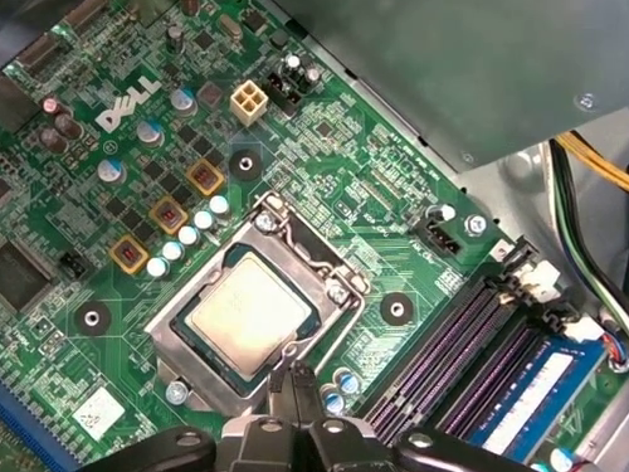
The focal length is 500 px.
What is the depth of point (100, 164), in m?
0.17
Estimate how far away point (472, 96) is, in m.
0.16
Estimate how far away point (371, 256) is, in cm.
18.2
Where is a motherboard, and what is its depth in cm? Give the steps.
Pixel: (188, 213)
Edge pixels: (6, 414), (336, 72)
Size in the image = √((336 - 6)² + (414 - 72)²) = 475 px
True size ≈ 16.3 cm
Depth = focal length · true size / size in the image = 500 · 16.3 / 475 = 17.2 cm
